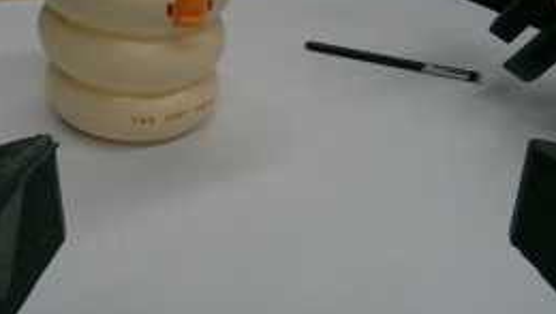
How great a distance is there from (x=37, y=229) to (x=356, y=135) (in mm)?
252

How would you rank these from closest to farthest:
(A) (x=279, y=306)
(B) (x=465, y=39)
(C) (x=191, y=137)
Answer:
(A) (x=279, y=306) → (C) (x=191, y=137) → (B) (x=465, y=39)

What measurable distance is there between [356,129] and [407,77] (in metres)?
0.11

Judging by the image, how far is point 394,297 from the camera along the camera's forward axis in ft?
0.69

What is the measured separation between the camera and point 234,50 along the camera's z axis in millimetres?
377

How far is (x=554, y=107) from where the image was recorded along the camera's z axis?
40.7 cm

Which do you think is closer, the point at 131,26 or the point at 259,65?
the point at 131,26

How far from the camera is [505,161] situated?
32.3cm

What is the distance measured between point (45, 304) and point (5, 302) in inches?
4.55

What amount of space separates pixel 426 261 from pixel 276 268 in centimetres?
7.6

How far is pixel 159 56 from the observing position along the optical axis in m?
0.22

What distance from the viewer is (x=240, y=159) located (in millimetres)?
265

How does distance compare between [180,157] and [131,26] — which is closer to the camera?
[131,26]

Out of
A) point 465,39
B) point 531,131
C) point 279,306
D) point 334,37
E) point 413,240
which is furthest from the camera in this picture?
point 465,39

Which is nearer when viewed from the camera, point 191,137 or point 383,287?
point 383,287

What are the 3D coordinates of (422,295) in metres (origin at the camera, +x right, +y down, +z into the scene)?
(0.064, 0.062, 0.216)

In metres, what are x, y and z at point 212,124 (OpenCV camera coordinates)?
(-0.041, -0.020, 0.286)

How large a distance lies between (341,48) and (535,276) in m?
0.24

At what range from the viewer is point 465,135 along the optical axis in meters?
0.34

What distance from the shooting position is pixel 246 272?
0.20 m

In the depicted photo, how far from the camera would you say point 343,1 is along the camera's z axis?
1.754 ft

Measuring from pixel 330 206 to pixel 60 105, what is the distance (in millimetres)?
154

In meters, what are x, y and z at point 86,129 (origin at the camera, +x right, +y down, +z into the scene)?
(-0.103, -0.015, 0.242)
